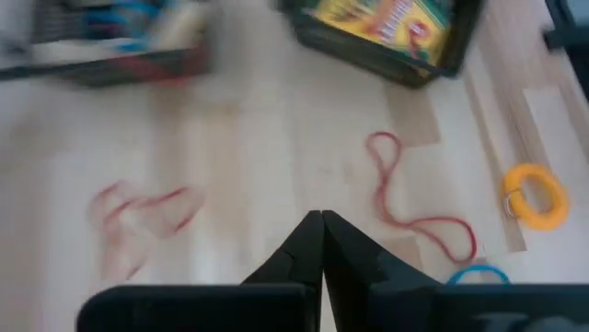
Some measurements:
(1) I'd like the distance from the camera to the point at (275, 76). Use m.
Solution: 0.283 m.
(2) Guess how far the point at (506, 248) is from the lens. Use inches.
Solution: 9.6 in.
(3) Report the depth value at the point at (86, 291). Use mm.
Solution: 239 mm.
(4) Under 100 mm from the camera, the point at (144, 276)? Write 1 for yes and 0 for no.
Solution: 0
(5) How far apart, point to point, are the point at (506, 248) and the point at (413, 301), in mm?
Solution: 261 mm.
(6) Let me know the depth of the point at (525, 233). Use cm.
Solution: 24.7 cm.
